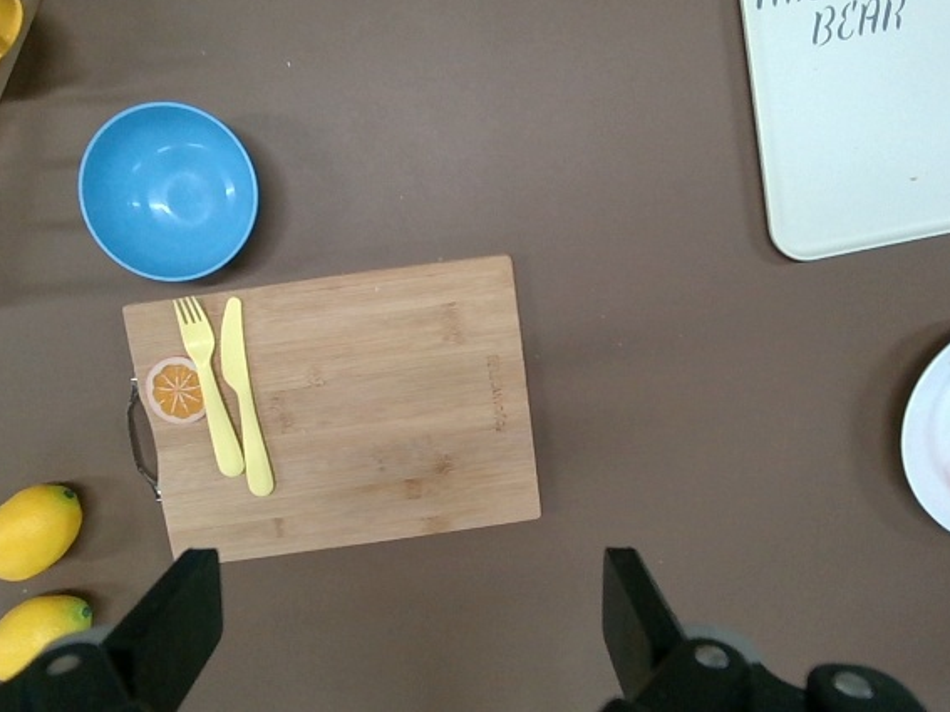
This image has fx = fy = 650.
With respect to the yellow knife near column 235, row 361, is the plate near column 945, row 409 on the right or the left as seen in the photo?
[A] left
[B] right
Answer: [B] right
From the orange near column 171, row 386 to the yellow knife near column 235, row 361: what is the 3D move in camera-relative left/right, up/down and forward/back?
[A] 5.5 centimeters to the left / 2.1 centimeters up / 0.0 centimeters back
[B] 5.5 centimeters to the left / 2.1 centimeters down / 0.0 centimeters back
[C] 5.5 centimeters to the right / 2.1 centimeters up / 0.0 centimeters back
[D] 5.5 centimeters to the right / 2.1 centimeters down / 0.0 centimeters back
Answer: [C] 5.5 centimeters to the right / 2.1 centimeters up / 0.0 centimeters back
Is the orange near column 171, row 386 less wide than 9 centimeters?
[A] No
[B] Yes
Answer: [B] Yes
